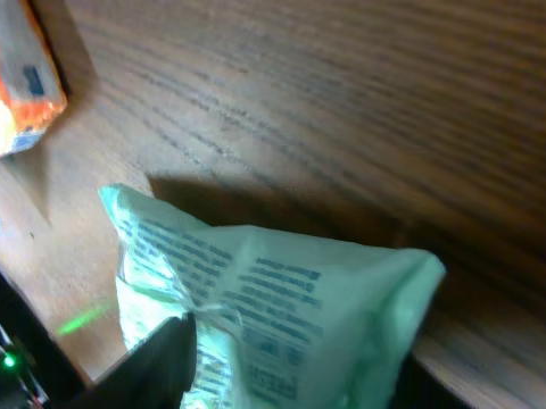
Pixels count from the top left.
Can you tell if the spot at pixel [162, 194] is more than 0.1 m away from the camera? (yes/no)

yes

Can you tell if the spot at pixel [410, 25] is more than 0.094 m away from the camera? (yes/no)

no

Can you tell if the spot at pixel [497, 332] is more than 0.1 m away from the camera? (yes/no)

no

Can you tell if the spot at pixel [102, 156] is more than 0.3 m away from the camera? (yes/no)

no

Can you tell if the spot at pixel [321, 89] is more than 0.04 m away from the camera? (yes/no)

yes

